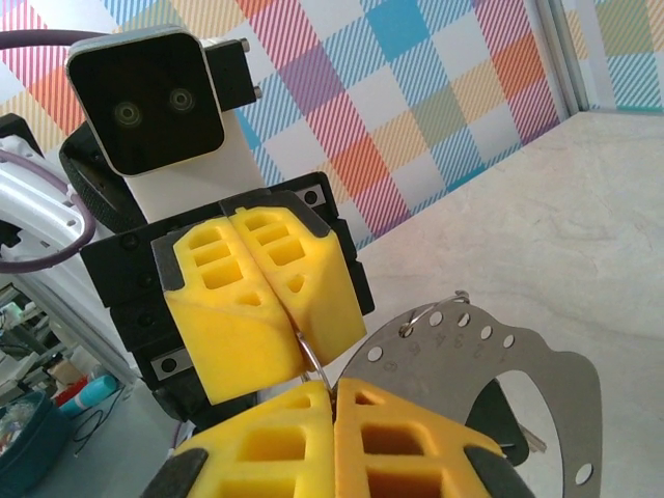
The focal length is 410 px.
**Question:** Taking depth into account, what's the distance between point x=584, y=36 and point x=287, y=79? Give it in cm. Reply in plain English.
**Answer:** 51.4 centimeters

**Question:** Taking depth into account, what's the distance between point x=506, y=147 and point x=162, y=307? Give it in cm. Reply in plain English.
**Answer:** 80.8 centimeters

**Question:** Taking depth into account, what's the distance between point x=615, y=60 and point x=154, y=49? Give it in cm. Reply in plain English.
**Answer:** 79.1 centimeters

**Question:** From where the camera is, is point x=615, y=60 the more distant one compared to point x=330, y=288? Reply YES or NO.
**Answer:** YES

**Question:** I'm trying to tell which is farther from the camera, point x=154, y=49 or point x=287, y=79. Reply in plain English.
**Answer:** Point x=287, y=79, it's more distant.

